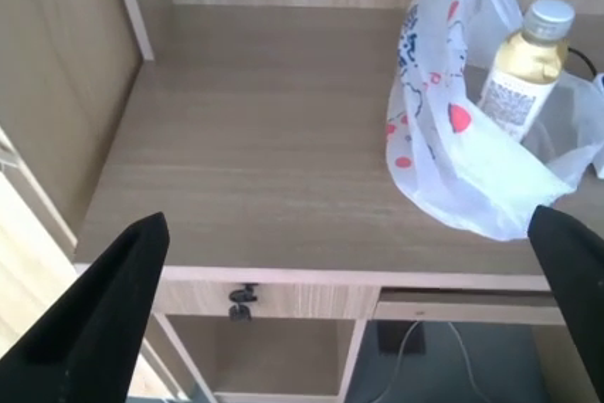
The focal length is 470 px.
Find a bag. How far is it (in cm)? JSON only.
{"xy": [471, 178], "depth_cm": 45.5}
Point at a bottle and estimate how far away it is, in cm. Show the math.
Pixel: (528, 64)
Endpoints: (500, 48), (556, 80)
Size in the image = sqrt((556 - 500)^2 + (80 - 48)^2) = 64 px
True size ≈ 5.9 cm
Depth = focal length * true size / size in the image = 470 * 5.9 / 64 = 43.3 cm
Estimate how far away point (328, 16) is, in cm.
71.0
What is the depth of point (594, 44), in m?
0.683
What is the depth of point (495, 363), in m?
1.150
